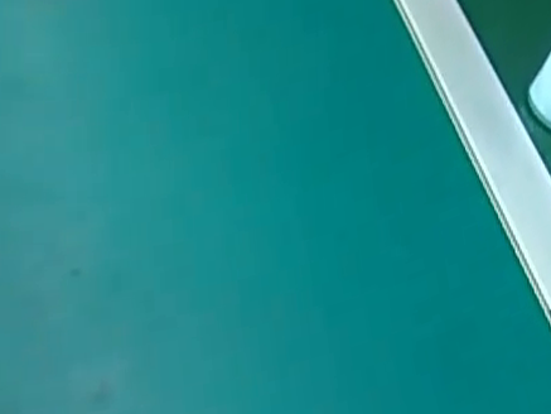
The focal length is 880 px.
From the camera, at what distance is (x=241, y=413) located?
362 mm

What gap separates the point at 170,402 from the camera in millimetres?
363

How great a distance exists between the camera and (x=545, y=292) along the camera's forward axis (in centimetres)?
43.4

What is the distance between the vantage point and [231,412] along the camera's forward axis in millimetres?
362

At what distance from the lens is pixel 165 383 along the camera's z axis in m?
0.368

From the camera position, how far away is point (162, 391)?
1.199 ft

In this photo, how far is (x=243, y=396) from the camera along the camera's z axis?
0.364 metres

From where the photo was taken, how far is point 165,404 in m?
0.362

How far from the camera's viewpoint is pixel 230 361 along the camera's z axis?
371 mm
